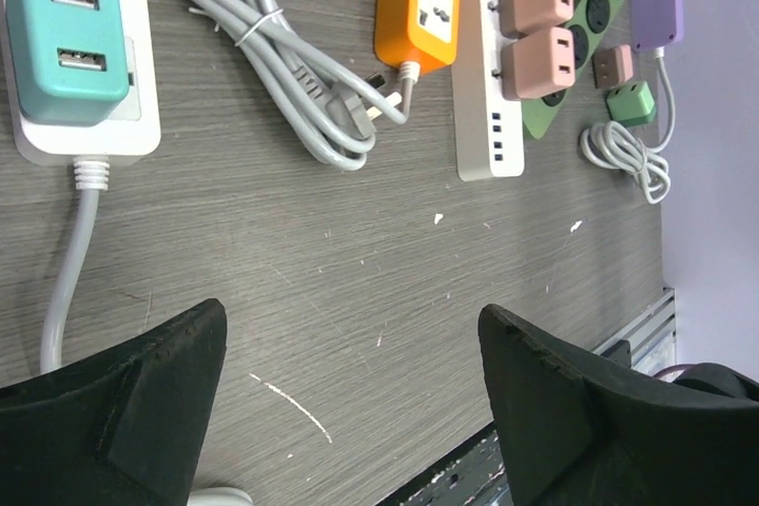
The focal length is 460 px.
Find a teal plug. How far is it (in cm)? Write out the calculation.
Location: (629, 99)
Edges: (624, 84), (637, 124)
Apparent size = √((637 − 624)² + (124 − 84)²) = 42 px
True size ≈ 5.0 cm
Distance = focal length × true size ÷ apparent size = 460 × 5.0 ÷ 42 = 54.8 cm
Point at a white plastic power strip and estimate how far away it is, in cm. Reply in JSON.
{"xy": [487, 115], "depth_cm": 33.8}
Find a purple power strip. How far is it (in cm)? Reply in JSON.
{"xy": [652, 28], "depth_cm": 57.1}
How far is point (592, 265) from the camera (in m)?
0.532
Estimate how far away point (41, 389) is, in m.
0.075
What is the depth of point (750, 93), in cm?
60.0
